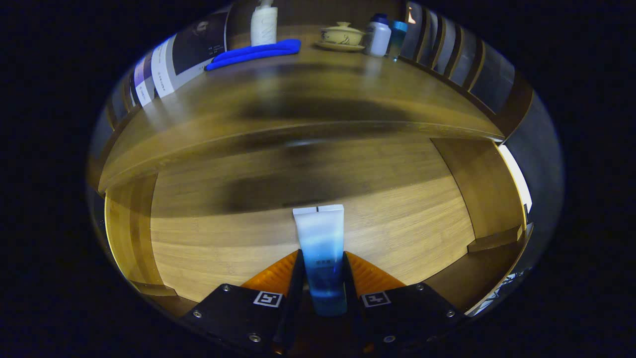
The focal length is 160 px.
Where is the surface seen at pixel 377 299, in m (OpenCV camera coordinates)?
(0.027, 0.064, 0.058)

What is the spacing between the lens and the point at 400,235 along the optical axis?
15.7cm

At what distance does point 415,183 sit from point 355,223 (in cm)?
10.1

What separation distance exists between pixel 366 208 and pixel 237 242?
0.470 ft

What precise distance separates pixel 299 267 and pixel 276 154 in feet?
0.49

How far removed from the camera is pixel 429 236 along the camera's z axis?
15.5cm

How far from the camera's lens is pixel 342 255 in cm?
12.9

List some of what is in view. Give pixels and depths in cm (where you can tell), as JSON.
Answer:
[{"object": "counter", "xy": [307, 94]}, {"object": "drawer floor", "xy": [248, 248], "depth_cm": 14.0}, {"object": "tube", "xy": [320, 243], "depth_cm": 13.3}]

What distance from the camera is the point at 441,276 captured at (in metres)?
0.13

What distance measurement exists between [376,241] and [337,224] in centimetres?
5.2

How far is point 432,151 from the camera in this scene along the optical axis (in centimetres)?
21.7

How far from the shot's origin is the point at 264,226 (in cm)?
15.3

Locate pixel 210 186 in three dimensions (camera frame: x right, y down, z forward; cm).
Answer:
(-13.9, 0.1, 16.8)

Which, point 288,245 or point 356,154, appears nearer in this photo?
point 288,245

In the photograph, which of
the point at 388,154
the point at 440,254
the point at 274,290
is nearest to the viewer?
the point at 274,290

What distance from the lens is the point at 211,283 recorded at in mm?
115

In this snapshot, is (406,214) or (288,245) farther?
(406,214)

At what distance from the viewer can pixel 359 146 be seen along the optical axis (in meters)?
0.21
